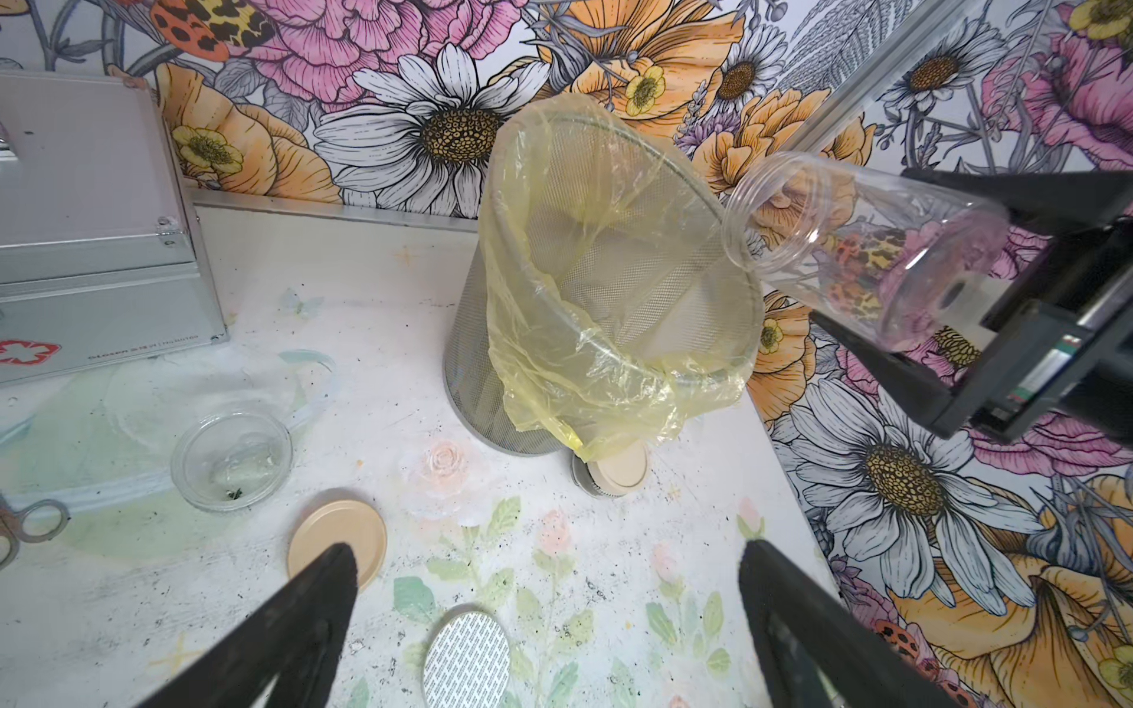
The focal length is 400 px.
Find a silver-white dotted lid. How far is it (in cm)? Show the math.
Location: (466, 659)
Edges: (425, 659), (509, 659)
Apparent span = 509 - 425 = 84 px
True span: about 7.8 cm
Distance from the camera = focal length * true span / apparent span = 400 * 7.8 / 84 = 37.1 cm
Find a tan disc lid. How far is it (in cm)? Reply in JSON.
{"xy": [348, 522], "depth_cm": 37.3}
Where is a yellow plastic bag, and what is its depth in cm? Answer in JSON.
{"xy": [608, 197], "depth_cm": 38.3}
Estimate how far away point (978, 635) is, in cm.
53.8
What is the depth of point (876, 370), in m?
0.227
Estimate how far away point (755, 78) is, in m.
0.578
